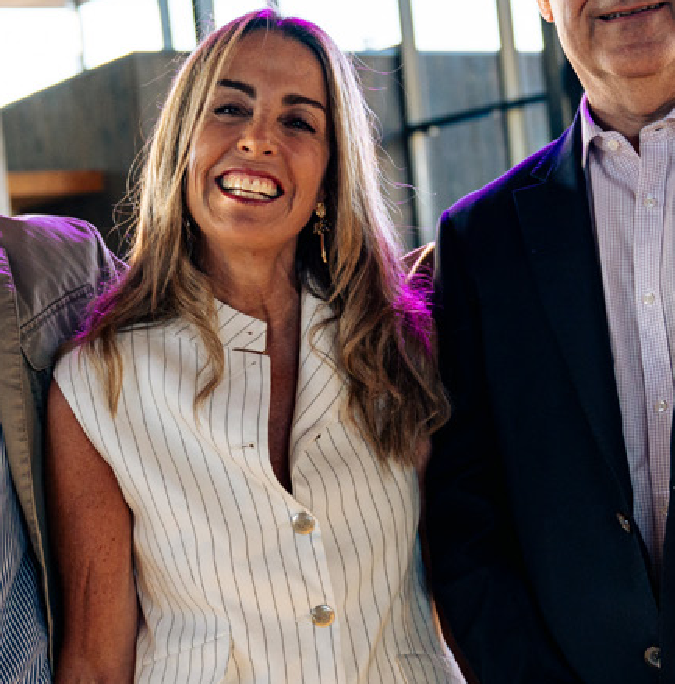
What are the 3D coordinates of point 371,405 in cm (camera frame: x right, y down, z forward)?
(4, 8, 206)

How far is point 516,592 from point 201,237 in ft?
2.09

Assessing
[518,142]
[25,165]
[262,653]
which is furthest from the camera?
[25,165]

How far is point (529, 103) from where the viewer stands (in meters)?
12.2

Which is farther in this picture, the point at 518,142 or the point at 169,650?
the point at 518,142

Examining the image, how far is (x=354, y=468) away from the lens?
80.8 inches

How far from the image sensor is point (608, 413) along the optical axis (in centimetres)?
196

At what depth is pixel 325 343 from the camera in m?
2.11

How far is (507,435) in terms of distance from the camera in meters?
2.04

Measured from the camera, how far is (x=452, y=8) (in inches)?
501

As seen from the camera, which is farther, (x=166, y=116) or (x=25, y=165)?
(x=25, y=165)

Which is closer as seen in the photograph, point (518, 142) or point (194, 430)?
point (194, 430)

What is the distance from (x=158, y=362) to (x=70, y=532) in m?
0.25

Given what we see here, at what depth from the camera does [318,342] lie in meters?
2.12

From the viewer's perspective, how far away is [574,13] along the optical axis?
2.05 meters

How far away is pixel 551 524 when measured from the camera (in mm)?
1979

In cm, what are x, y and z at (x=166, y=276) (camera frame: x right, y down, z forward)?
(-23, -9, 212)

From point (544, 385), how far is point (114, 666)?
65 centimetres

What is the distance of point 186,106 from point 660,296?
68cm

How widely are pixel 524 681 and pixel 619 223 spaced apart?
59cm

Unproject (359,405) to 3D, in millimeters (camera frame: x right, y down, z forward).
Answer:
(28, 83, 2055)

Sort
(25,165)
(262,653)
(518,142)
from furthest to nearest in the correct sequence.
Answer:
(25,165)
(518,142)
(262,653)

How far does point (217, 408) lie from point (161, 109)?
1.47 feet
